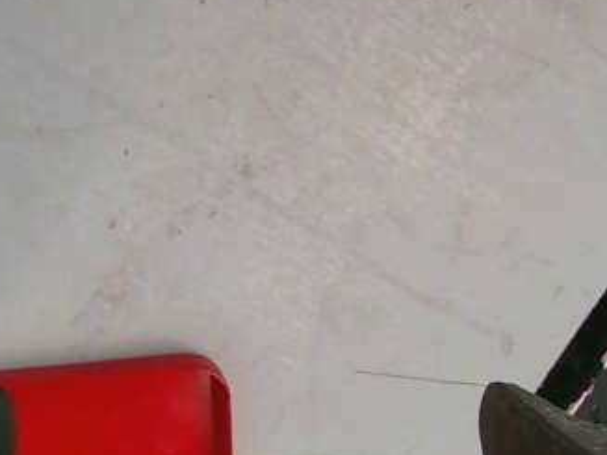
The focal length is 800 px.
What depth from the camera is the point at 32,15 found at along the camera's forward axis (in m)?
0.237

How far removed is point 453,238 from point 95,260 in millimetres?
127

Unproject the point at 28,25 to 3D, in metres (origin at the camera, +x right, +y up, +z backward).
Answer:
(-0.081, 0.059, -0.237)

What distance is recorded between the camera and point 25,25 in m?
0.237

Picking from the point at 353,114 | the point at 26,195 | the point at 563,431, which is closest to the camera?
the point at 563,431

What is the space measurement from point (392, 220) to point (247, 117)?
0.063 metres

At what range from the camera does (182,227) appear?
264 millimetres

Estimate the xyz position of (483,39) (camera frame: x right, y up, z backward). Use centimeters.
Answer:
(6.0, 6.2, -27.8)

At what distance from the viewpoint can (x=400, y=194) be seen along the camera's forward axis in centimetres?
28.2

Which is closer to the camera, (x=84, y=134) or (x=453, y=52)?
(x=84, y=134)

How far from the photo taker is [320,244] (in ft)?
0.914

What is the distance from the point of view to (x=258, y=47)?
0.258m

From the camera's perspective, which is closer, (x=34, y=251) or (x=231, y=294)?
(x=34, y=251)

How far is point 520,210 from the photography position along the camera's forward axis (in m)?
0.297

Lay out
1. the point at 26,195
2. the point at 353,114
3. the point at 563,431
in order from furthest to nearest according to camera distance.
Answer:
the point at 353,114
the point at 26,195
the point at 563,431

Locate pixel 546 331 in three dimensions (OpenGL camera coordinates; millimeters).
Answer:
(94, -41, -313)

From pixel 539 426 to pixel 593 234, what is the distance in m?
0.205

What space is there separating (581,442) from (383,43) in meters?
0.183

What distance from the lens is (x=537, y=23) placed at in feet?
0.925

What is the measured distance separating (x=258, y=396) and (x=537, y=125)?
138mm

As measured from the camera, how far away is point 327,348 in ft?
0.948

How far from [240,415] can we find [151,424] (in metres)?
0.033

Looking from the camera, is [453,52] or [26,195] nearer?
[26,195]
